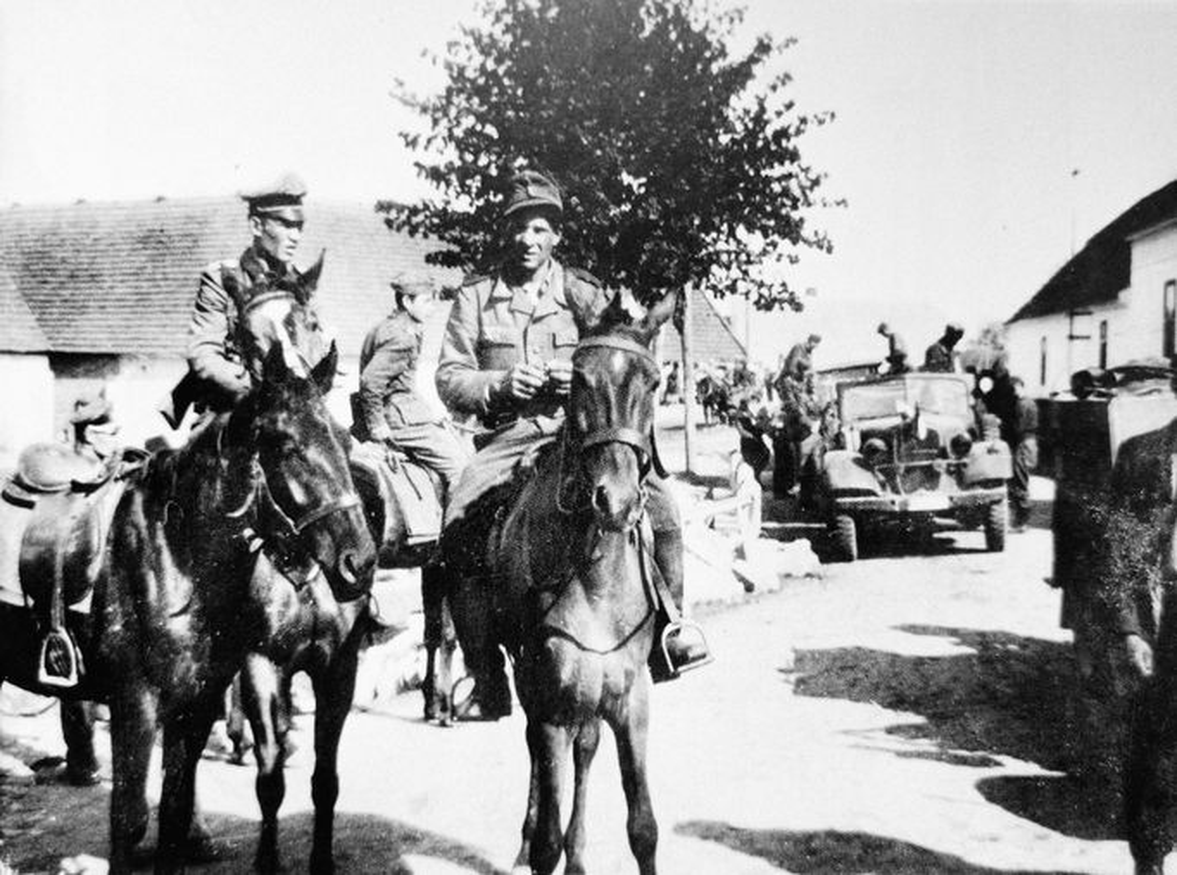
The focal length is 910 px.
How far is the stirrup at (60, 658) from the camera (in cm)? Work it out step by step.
Endpoints: (60, 627), (60, 688)
Physical size ≈ 26.2 cm
Apparent size = 688 − 627 = 61 px
Depth = focal length × physical size / apparent size = 910 × 26.2 / 61 = 390.9 cm
